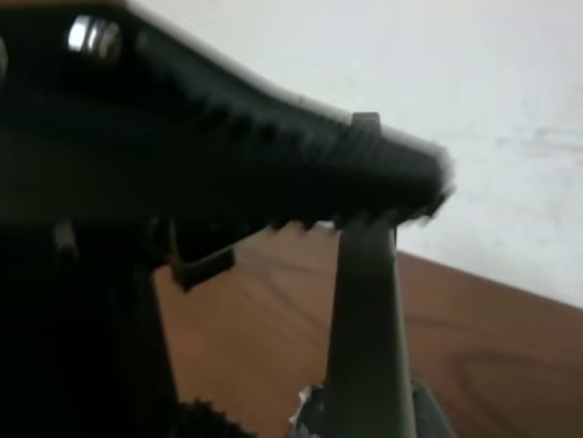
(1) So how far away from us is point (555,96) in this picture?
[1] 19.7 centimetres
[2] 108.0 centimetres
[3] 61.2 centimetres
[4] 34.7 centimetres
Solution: [4]
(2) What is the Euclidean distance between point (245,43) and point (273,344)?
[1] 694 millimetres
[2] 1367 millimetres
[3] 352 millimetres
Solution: [3]
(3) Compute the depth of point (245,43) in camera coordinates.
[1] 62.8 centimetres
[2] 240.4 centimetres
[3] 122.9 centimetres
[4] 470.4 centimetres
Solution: [1]
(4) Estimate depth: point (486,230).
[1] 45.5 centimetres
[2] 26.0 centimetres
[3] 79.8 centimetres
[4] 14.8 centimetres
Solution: [1]
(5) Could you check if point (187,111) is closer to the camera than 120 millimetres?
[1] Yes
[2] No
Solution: [1]
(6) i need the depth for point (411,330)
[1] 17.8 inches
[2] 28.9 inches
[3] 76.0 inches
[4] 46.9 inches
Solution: [1]
